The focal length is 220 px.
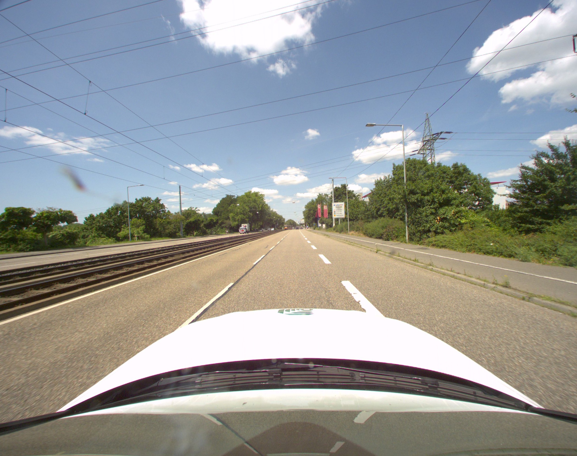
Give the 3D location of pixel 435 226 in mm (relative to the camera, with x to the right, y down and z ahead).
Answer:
(8364, -9, 12625)

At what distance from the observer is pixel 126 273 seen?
7819 millimetres

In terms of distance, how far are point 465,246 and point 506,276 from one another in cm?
515

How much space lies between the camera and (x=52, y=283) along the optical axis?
672cm

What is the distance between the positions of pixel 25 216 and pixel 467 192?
49841mm

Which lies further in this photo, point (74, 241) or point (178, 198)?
point (178, 198)

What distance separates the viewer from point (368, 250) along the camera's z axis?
13.1m

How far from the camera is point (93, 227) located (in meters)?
36.9

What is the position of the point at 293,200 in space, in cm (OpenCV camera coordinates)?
(15, -670, 5612)

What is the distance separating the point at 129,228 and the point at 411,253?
47.3 m

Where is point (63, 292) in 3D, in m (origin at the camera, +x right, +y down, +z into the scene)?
(-6.00, 1.70, 5.66)

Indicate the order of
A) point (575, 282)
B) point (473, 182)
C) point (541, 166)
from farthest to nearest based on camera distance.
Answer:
1. point (473, 182)
2. point (541, 166)
3. point (575, 282)

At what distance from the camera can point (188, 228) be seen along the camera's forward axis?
53.3 m

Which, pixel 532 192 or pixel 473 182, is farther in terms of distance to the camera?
pixel 473 182

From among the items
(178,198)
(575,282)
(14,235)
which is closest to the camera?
(575,282)

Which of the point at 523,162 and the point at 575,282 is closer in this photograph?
the point at 575,282

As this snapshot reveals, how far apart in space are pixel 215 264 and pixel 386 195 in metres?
32.4

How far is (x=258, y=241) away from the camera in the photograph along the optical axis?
23461 mm

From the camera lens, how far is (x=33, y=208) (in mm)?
21053

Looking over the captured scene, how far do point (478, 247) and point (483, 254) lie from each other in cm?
85

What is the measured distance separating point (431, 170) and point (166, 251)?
2985 centimetres

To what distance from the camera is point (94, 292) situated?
17.1 ft

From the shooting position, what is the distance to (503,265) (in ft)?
21.7
